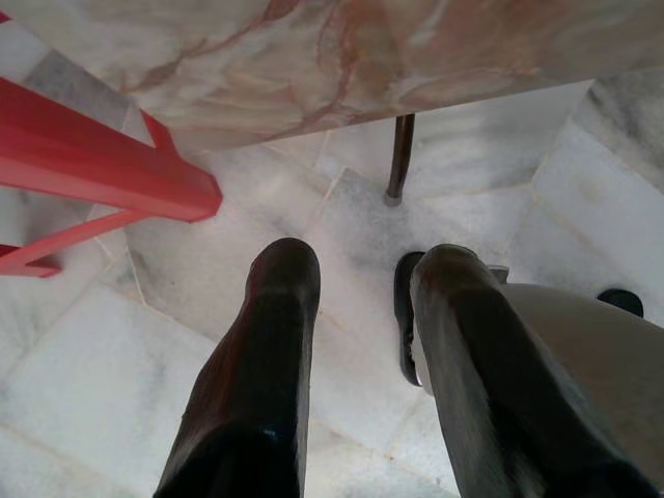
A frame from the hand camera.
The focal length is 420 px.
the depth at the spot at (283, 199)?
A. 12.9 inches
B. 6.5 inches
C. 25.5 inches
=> C. 25.5 inches
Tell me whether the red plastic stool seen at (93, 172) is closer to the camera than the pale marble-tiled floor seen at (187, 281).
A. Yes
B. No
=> A. Yes
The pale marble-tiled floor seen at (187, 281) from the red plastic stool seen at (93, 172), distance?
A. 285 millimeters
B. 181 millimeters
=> A. 285 millimeters
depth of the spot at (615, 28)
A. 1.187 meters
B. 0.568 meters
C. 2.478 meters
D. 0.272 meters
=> D. 0.272 meters
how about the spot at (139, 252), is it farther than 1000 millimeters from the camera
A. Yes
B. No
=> B. No
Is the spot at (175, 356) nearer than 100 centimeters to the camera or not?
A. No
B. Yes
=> B. Yes
